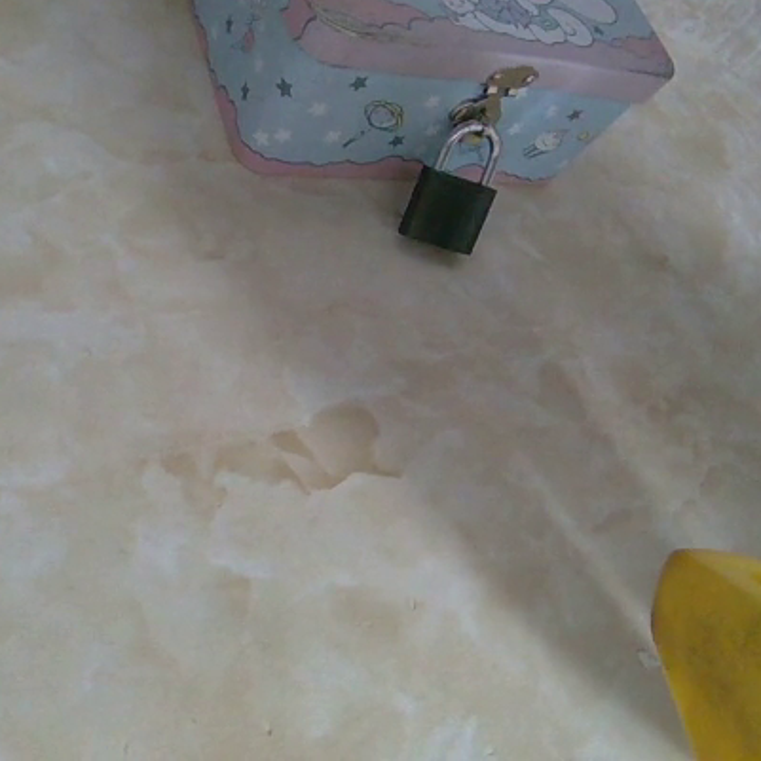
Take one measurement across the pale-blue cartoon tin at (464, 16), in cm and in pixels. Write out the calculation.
True size ~ 18.9 cm
Endpoints: (194, 16), (644, 16)
Size in the image = 644 - 194 = 450 px
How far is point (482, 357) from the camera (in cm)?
28.5
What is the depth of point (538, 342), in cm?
30.2
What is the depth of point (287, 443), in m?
0.235
